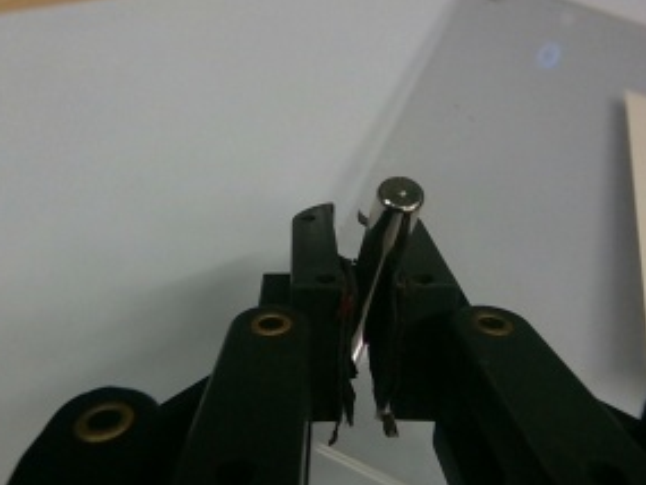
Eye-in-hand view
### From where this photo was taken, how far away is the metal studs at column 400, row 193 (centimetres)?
8.3 centimetres

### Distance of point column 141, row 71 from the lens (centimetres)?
18.8 centimetres

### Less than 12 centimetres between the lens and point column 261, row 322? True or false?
true

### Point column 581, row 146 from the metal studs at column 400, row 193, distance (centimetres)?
14.6 centimetres

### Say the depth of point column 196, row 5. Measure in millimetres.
215 millimetres

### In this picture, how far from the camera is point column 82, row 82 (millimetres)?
181 millimetres

